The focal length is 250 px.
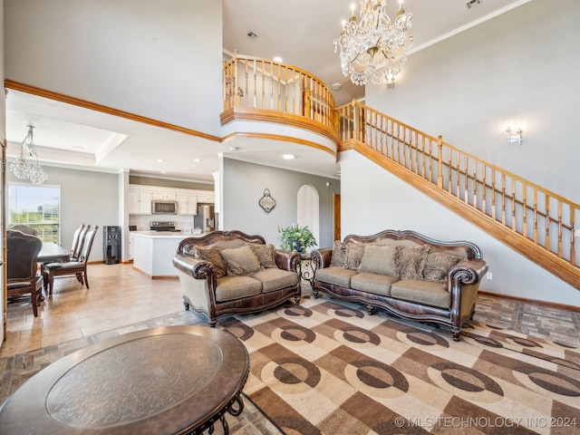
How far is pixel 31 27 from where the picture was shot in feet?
8.80

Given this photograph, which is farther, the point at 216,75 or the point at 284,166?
the point at 284,166

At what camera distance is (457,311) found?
251 centimetres

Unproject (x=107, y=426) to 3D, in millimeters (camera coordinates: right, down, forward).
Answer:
(-674, 771, 912)

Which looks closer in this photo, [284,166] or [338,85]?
[284,166]

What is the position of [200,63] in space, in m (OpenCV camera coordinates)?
(-1.45, -2.50, 4.02)

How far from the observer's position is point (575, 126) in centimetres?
396

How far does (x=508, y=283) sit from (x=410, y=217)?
1696 mm

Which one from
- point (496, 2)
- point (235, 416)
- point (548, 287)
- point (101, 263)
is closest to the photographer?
point (235, 416)

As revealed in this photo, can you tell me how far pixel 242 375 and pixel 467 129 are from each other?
19.7ft

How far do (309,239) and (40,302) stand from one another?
4189 millimetres

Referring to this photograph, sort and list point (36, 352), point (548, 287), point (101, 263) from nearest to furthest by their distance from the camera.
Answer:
point (36, 352)
point (548, 287)
point (101, 263)

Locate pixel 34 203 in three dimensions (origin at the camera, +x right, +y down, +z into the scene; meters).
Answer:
(-6.24, -0.34, 6.05)

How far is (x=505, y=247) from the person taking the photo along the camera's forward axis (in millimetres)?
3785

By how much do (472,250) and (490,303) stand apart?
118cm

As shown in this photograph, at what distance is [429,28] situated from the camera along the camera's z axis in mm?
5207

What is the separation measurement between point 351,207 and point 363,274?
227 centimetres

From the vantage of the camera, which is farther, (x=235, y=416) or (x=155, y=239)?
(x=155, y=239)

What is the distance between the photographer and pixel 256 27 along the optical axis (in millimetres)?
5234

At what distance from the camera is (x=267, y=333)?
8.66 feet

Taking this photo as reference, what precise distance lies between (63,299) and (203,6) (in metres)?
5.20

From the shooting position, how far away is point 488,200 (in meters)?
4.50

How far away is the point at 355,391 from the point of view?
1.75 m
